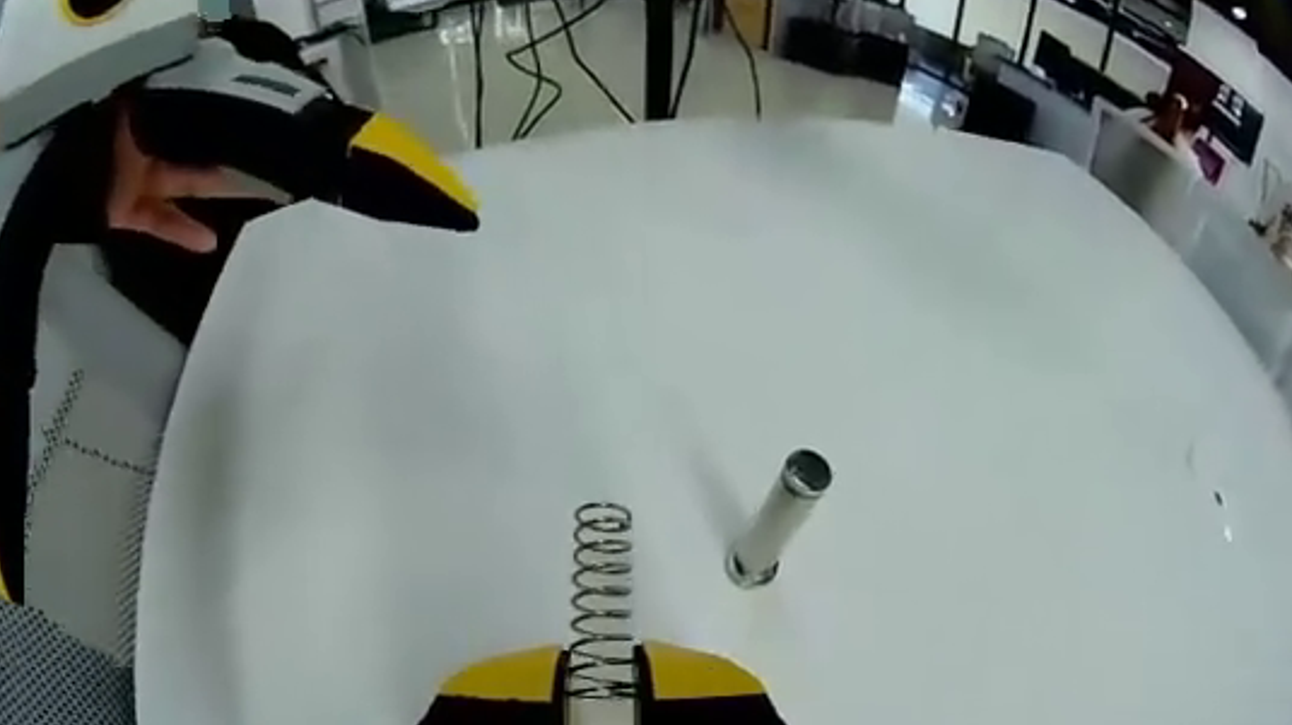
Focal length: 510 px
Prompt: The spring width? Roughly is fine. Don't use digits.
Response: Eighteen millimetres

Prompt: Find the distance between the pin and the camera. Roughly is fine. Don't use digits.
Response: One hundred fifteen millimetres

